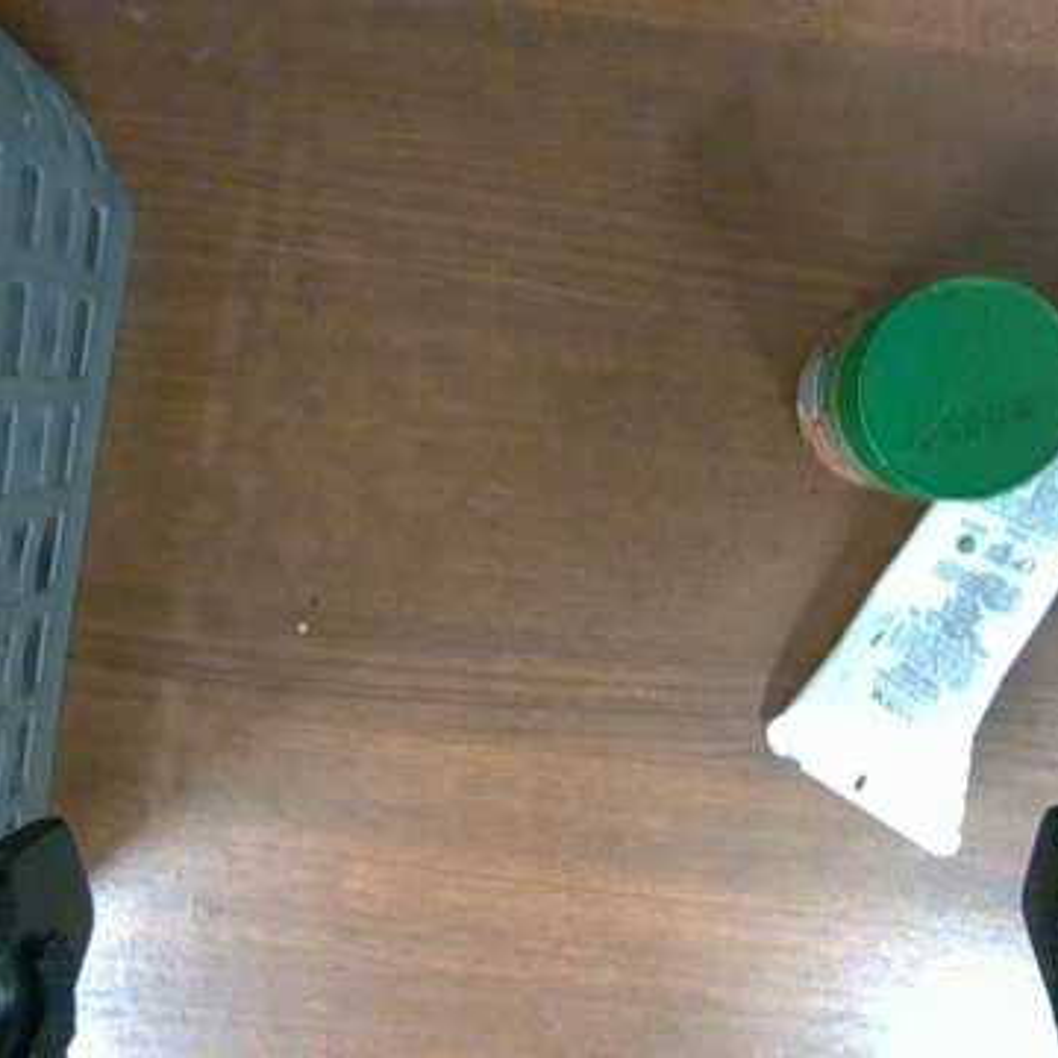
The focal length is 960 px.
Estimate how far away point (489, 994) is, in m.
0.388
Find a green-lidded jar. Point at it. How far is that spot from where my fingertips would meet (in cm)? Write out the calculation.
Where the fingertips would meet: pixel (557, 869), depth ≈ 9.5 cm
Green-lidded jar: pixel (944, 383), depth ≈ 27.7 cm
Ahead = object depth - fingertip depth = 27.7 - 9.5 = 18.2 cm
Right of the fingertips ≈ 11.1 cm
Down from the fingertips ≈ -7.7 cm
Total distance = √(ahead² + right² + down²) = √(18.2² + 11.1² + (-7.7)²) = 22.7 cm
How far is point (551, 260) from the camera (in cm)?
35.7
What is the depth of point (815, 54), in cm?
34.8
